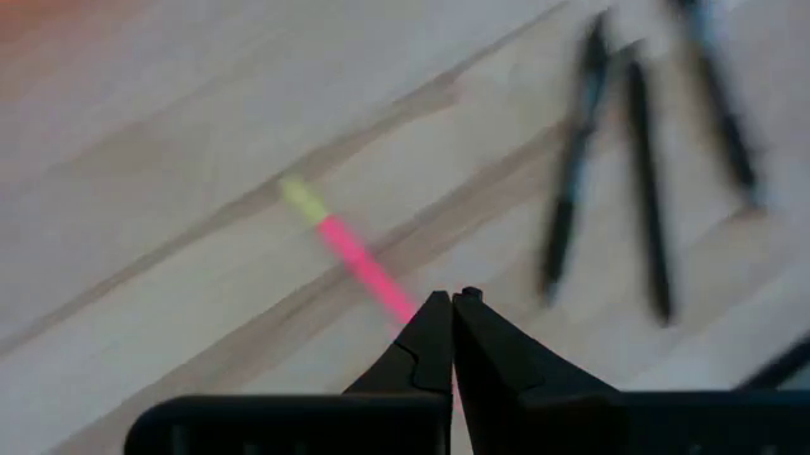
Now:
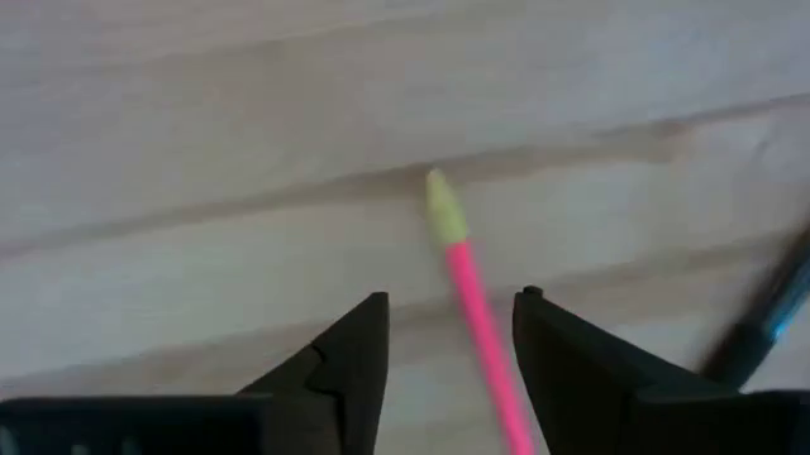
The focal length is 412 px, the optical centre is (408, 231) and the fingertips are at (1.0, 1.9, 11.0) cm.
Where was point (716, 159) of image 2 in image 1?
[488, 90]
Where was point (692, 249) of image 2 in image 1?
[502, 157]
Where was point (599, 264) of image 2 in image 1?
[441, 192]
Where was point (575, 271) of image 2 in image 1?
[425, 204]
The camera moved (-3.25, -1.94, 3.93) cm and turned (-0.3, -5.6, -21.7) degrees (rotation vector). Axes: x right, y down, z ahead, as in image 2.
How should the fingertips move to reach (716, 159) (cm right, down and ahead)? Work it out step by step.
Same point in image 1: (488, 90)
Lens distortion: small
With the camera's turn undone = (488, 90) rotated by (0.3, 5.6, 21.7) degrees = (579, 132)
Disparity in x = 579 - 716 = -137 px
Pixels from centre = 579 - 408 = 171 px
Depth = (focal length * move right - pixels from centre * move ahead) / disparity = (412 * (-3.25) - 171 * 3.93) / (-137) = (-1339 - 672.03) / (-137) = -2011.03 / (-137) = 14.7 cm
Right of the camera: about 11.2 cm
Down from the camera: about -2.6 cm
Offset = (right, down, depth) - fingertips = (11.2, -2.6, 14.7) - (1.0, 1.9, 11.0) = (10.2, -4.5, 3.7) cm
Would the fingertips close on that exact spot? no
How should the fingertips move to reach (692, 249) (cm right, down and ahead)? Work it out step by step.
Same point in image 1: (502, 157)
Lens distortion: small
With the camera's turn undone = (502, 157) rotated by (0.3, 5.6, 21.7) degrees = (567, 201)
Disparity in x = 567 - 692 = -125 px
Pixels from centre = 567 - 408 = 159 px
Depth = (focal length * move right - pixels from centre * move ahead) / disparity = (412 * (-3.25) - 159 * 3.93) / (-125) = (-1339 - 624.87) / (-125) = -1963.87 / (-125) = 15.7 cm
Right of the camera: about 11.0 cm
Down from the camera: about 0.7 cm
Offset = (right, down, depth) - fingertips = (11.0, 0.7, 15.7) - (1.0, 1.9, 11.0) = (10.0, -1.2, 4.7) cm
Would the fingertips close on that exact spot? no
